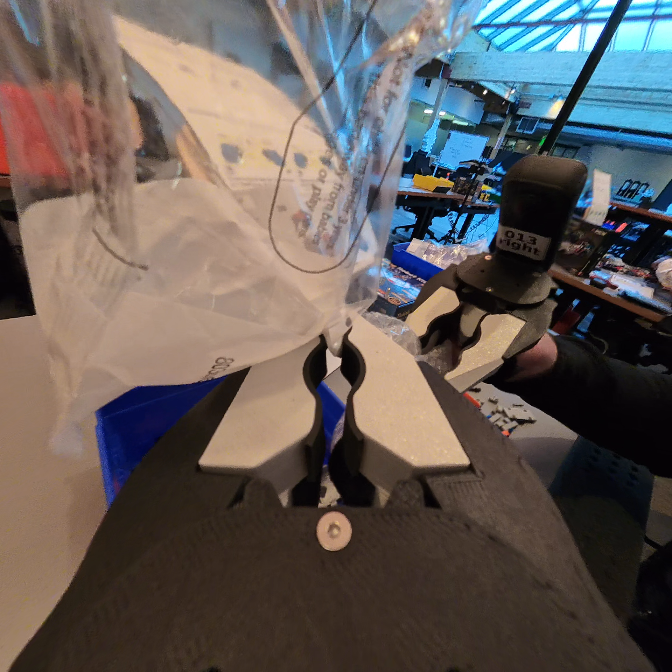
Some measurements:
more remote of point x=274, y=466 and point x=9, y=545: point x=9, y=545
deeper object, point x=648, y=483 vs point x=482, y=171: point x=482, y=171
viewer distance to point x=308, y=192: 0.07 m
